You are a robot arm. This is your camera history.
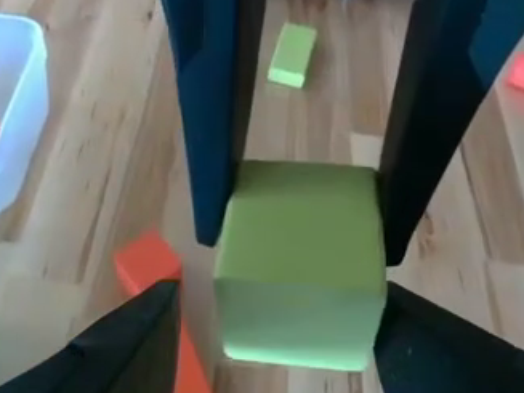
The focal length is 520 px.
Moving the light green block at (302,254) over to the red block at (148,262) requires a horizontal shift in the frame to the left.
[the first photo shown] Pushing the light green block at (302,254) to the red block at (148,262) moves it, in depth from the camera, farther
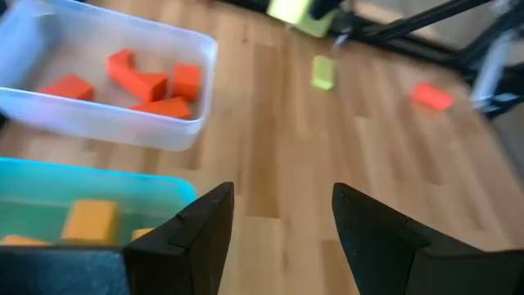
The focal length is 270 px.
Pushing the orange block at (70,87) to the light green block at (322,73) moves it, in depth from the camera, farther
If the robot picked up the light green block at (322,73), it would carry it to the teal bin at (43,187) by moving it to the left in the frame.
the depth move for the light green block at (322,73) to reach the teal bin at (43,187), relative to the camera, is closer
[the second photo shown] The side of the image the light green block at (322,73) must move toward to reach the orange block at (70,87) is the left.
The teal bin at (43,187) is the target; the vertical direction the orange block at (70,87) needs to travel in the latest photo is down.
